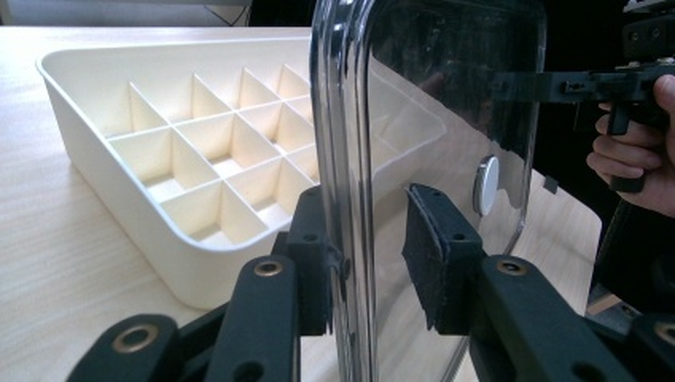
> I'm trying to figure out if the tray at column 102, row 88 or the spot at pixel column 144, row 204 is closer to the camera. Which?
the spot at pixel column 144, row 204
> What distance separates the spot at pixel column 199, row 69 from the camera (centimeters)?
31.7 centimeters
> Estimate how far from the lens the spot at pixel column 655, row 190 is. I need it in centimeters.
31.4 centimeters
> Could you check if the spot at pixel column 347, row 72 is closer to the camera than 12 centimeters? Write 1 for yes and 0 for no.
1
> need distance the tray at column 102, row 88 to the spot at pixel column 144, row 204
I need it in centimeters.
14.3 centimeters
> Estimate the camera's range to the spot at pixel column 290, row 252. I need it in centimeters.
7.6 centimeters
